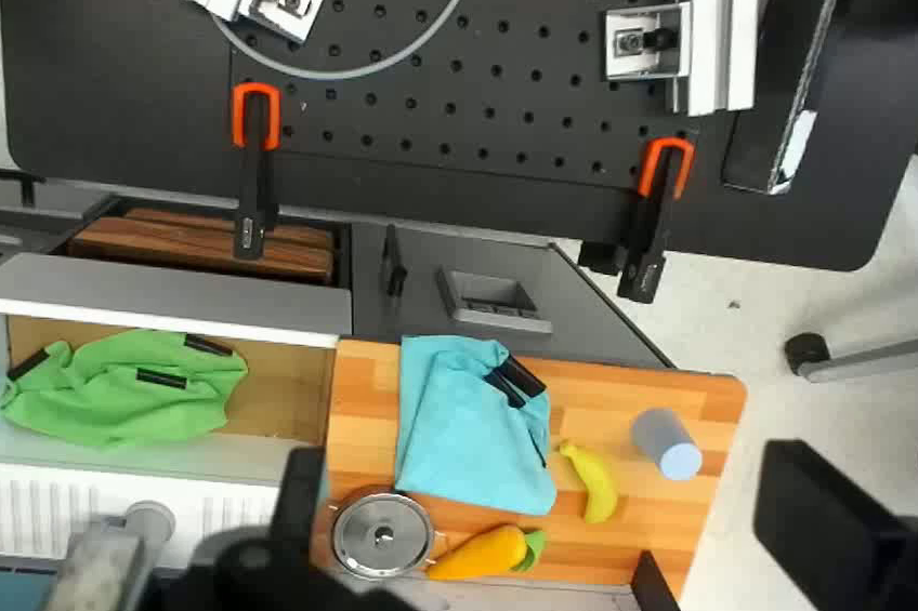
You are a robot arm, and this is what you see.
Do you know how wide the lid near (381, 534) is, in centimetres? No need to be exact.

roughly 10 centimetres

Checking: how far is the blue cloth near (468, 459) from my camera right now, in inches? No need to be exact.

roughly 30 inches

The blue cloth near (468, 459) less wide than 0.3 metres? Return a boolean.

true

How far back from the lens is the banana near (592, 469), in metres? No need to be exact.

roughly 0.75 metres

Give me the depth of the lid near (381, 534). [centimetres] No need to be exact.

roughly 79 centimetres

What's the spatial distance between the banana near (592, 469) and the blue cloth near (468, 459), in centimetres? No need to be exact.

roughly 12 centimetres

